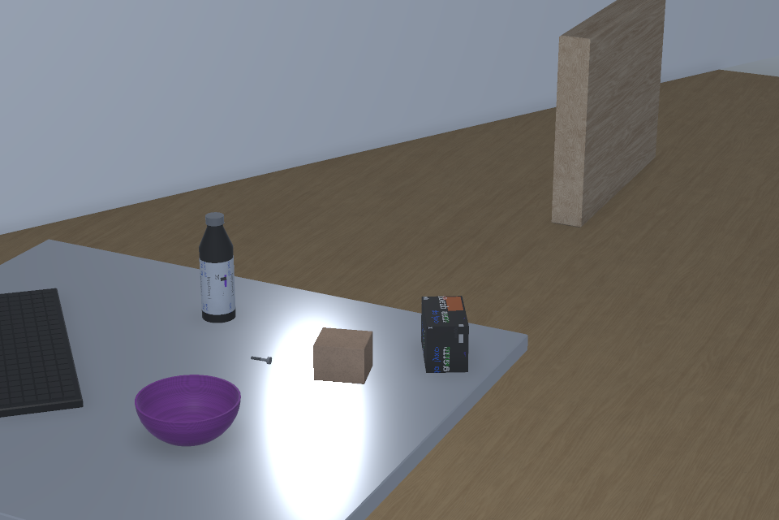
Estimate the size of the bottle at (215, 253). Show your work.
True size ≈ 18.6 cm
Endpoints: (214, 212), (219, 322)
Apparent size = sqrt((219 - 214)^2 + (322 - 212)^2) = 110 px
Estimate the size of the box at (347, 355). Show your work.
True size ≈ 9.2 cm
Endpoints: (313, 353), (372, 358)
Apparent size = sqrt((372 - 313)^2 + (358 - 353)^2) = 59 px
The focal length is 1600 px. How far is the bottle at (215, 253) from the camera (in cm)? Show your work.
Depth = focal length * true size / apparent size = 1600 * 18.6 / 110 = 270.5 cm
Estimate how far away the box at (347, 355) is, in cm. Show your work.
Depth = focal length * true size / apparent size = 1600 * 9.2 / 59 = 249.5 cm
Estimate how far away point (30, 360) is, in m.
2.472
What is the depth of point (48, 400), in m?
2.346
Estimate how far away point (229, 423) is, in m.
2.232
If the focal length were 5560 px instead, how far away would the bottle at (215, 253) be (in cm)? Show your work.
Depth = focal length * true size / apparent size = 5560 * 18.6 / 110 = 940.1 cm
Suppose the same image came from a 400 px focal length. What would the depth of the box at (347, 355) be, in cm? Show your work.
Depth = focal length * true size / apparent size = 400 * 9.2 / 59 = 62.4 cm
